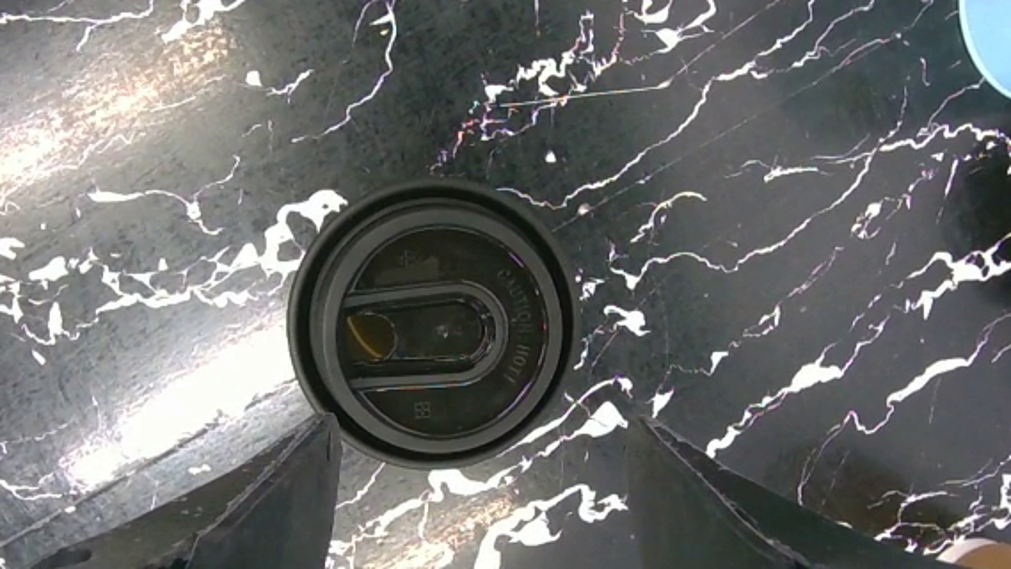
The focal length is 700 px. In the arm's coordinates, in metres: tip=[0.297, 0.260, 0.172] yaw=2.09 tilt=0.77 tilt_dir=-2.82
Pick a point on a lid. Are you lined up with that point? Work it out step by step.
Lid: at (432, 312)
Going straight down, the gripper lands at: (448, 384)
Error right in the image ≈ -0.003 m
Error up in the image ≈ 0.020 m
Image right, in the arm's axes = (cos(yaw), sin(yaw)) = (cos(2.09), sin(2.09)) = (-0.496, 0.868)
Image up, in the arm's axes = (-sin(yaw), cos(yaw)) = (-0.868, -0.496)
Move = error right × image right + error up × image up = -0.003 × (-0.496, 0.868) + 0.020 × (-0.868, -0.496) = (-0.016, -0.013) m
New position = tip + move = (0.297, 0.260) + (-0.016, -0.013) = (0.281, 0.247) m
Distance to move = √((-0.016)² + (-0.013)²) = 0.021 m
Lined up (within 0.02 m)? 0.021 ≥ 0.02, so no
